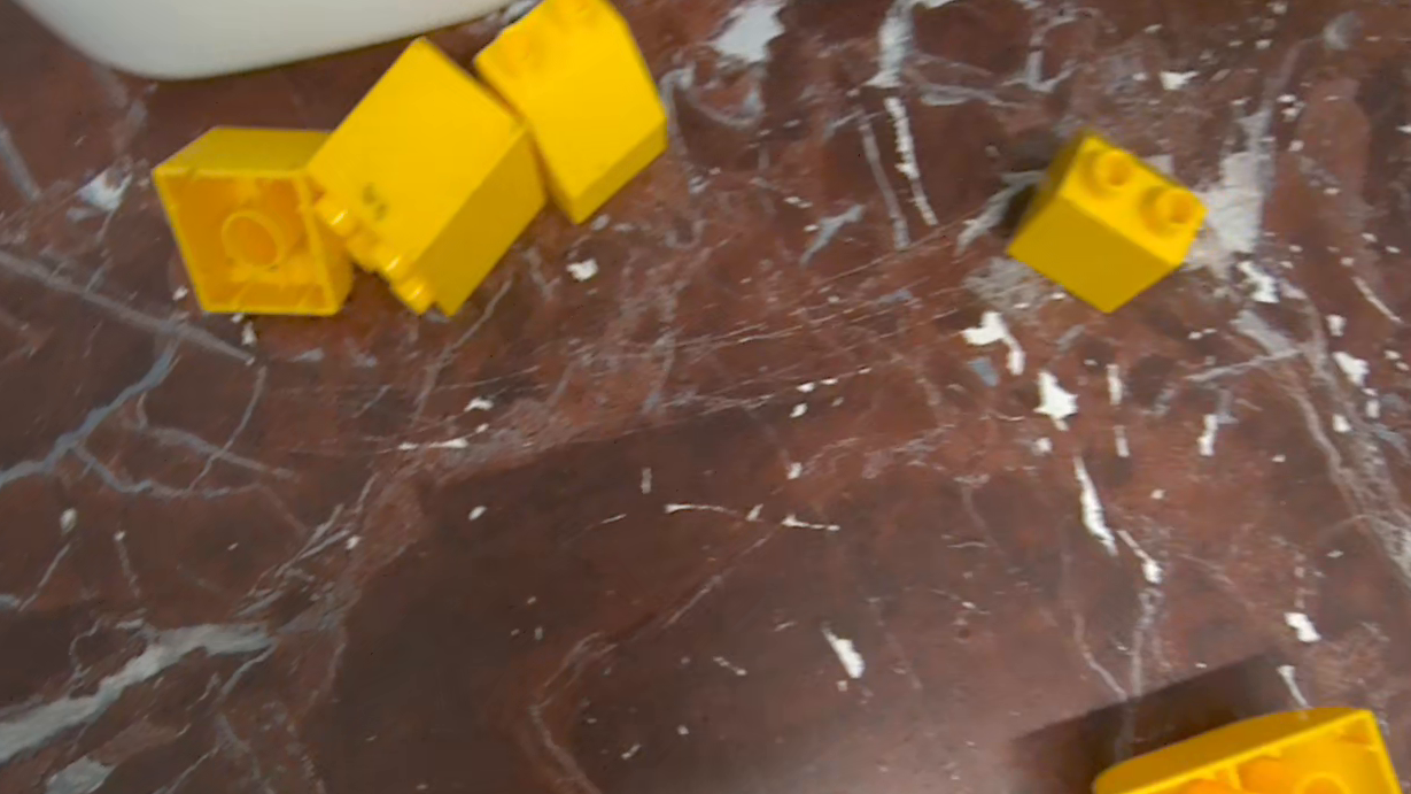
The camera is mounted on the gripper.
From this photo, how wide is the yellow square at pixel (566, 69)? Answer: 3.1cm
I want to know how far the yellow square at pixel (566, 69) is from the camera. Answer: 17.7cm
